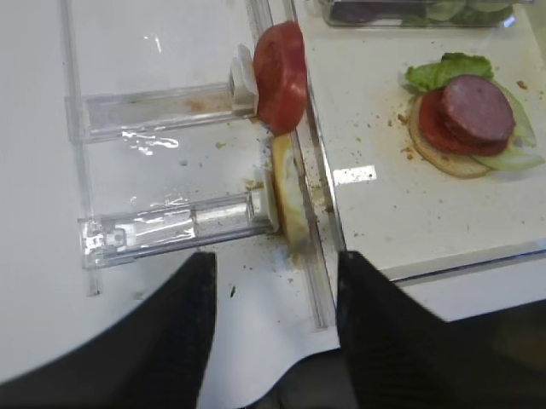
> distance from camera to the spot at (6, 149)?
approximately 33.8 cm
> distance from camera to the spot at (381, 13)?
approximately 39.4 cm
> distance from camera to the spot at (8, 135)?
approximately 34.1 cm
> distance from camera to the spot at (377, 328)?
approximately 8.2 cm
